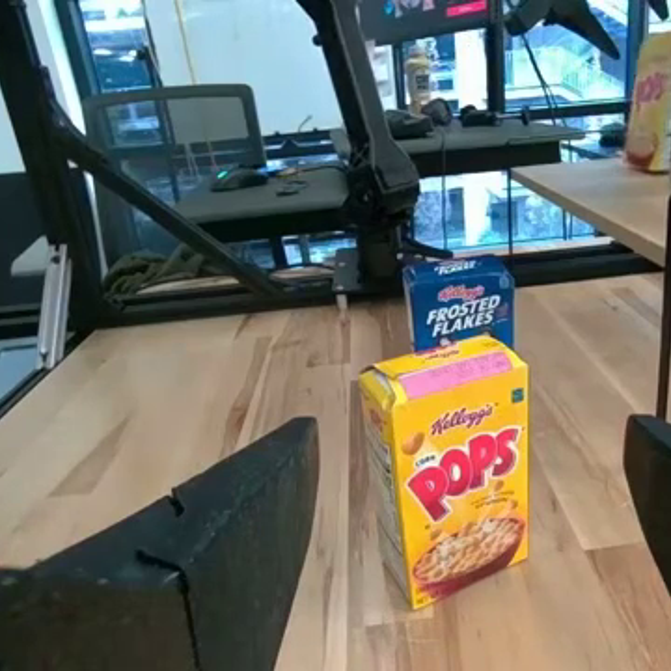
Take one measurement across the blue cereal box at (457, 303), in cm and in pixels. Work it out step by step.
Real size ≈ 7.4 cm
Edges: (408, 306), (511, 300)
Apparent size = sqrt((511 - 408)^2 + (306 - 300)^2) = 103 px
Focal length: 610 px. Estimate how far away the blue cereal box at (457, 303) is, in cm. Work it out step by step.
Depth = focal length * real size / apparent size = 610 * 7.4 / 103 = 43.8 cm
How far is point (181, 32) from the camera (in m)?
3.012
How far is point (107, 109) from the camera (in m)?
1.598
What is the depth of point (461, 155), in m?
1.129
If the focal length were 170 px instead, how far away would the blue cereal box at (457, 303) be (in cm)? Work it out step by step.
Depth = focal length * real size / apparent size = 170 * 7.4 / 103 = 12.2 cm
